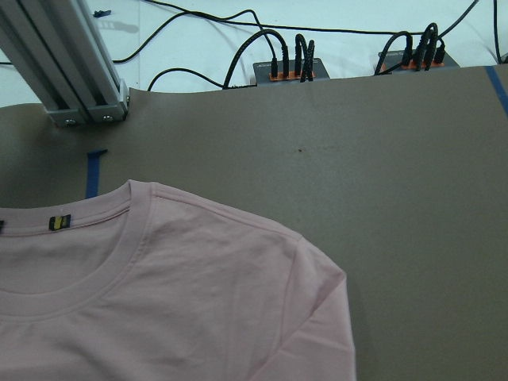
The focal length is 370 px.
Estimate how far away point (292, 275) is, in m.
0.287
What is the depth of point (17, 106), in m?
0.351
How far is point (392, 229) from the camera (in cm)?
30.9
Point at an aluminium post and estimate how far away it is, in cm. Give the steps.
Pixel: (63, 71)
Opposite edges: (23, 79), (102, 39)
Apparent span = sqrt((102 - 23)^2 + (79 - 39)^2) = 89 px
Actual span: about 7.0 cm
Depth = focal length * actual span / apparent span = 370 * 7.0 / 89 = 29.1 cm
